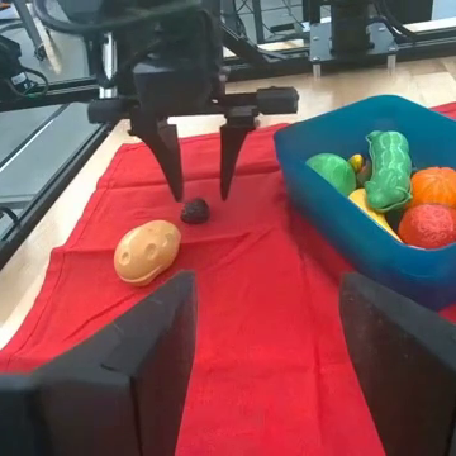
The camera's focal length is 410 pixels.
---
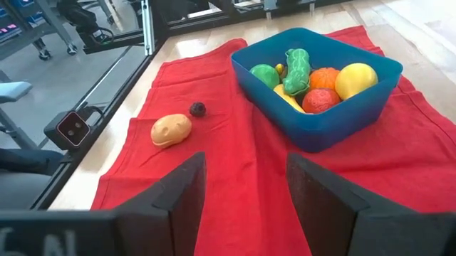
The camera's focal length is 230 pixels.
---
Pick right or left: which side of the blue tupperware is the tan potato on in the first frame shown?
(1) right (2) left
2

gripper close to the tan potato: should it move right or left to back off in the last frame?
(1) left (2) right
2

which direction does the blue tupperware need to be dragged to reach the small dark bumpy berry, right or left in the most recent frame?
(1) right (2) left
2

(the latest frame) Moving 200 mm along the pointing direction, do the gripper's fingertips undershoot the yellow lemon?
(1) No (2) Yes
1

